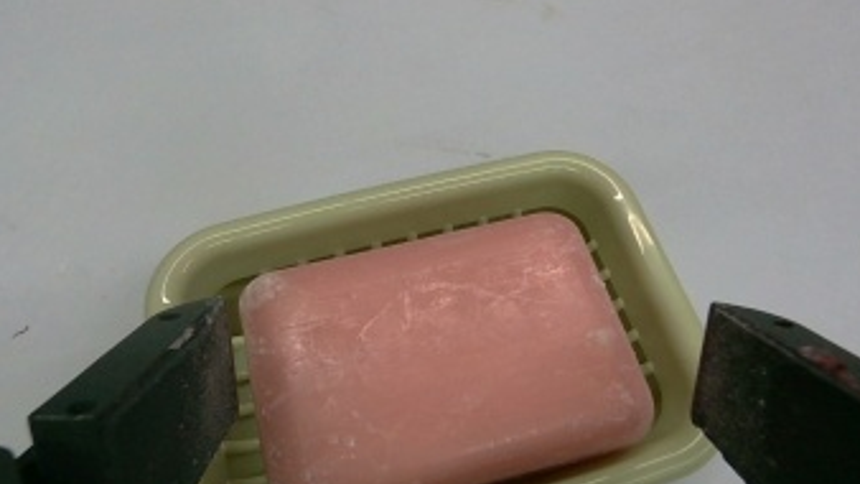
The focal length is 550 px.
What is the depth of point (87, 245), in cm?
16.6
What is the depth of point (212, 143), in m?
0.18
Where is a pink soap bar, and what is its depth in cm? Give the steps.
Location: (443, 373)
Opposite edges: (258, 413), (613, 313)
Size in pixels = sqrt((613 - 258)**2 + (413 - 313)**2) = 369 px
True size ~ 7.4 cm
Depth = focal length * true size / size in pixels = 550 * 7.4 / 369 = 11.0 cm
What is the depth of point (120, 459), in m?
0.06
